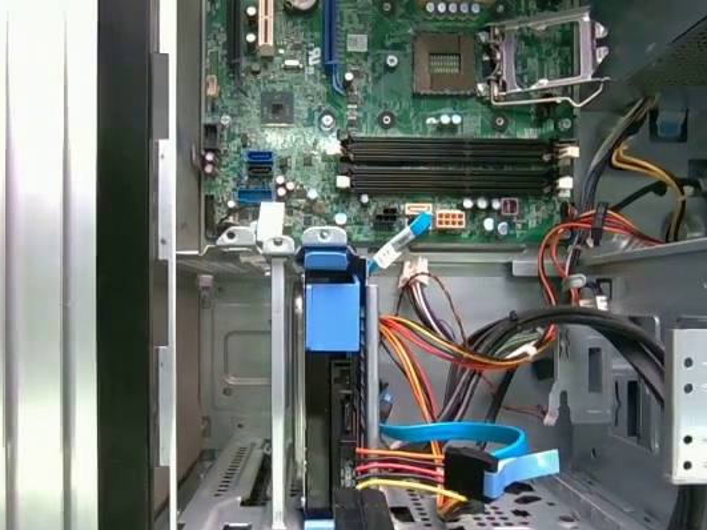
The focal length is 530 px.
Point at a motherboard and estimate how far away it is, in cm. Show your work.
Pixel: (353, 112)
Endpoints: (204, 111), (574, 111)
Size in pixels = 574 - 204 = 370 px
Real size: about 24.3 cm
Depth = focal length * real size / size in pixels = 530 * 24.3 / 370 = 34.8 cm
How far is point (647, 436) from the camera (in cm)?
34.4
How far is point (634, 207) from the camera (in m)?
0.357
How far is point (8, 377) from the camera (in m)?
0.360
